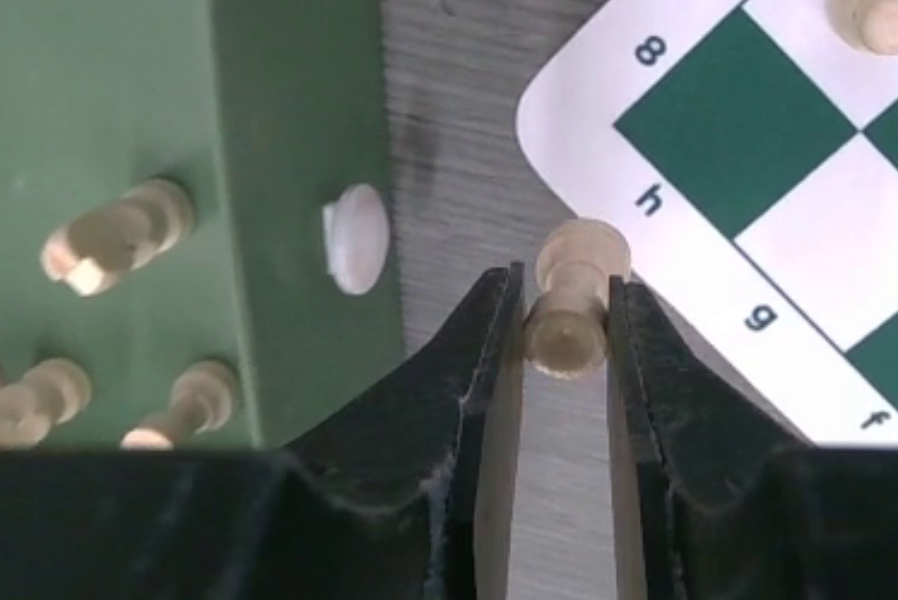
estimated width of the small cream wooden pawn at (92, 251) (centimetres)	1.5
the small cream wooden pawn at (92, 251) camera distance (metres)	0.192
